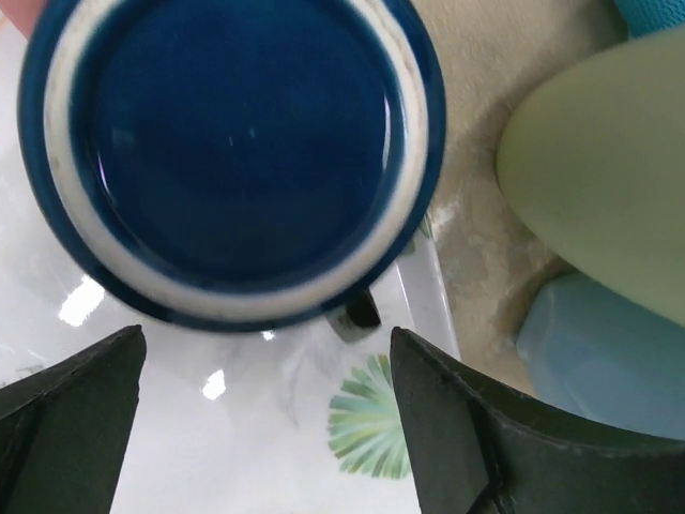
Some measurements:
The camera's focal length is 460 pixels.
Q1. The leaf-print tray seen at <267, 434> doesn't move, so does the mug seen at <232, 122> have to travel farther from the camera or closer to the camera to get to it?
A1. Farther

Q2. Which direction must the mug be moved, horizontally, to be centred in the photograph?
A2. Right

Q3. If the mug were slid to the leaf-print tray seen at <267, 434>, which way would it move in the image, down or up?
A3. Down

